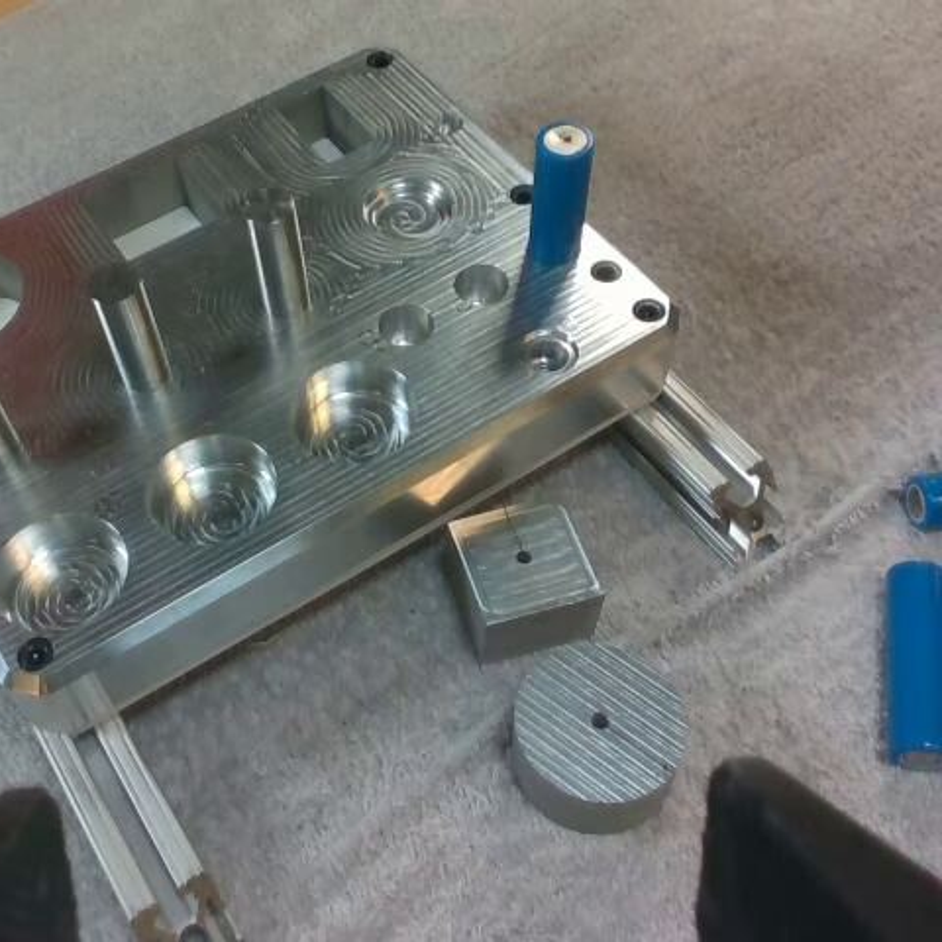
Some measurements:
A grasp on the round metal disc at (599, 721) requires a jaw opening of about 4.8 centimeters.
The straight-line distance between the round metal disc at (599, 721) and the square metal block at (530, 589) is 4.6 centimeters.
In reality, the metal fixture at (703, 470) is 3.3 centimeters wide.
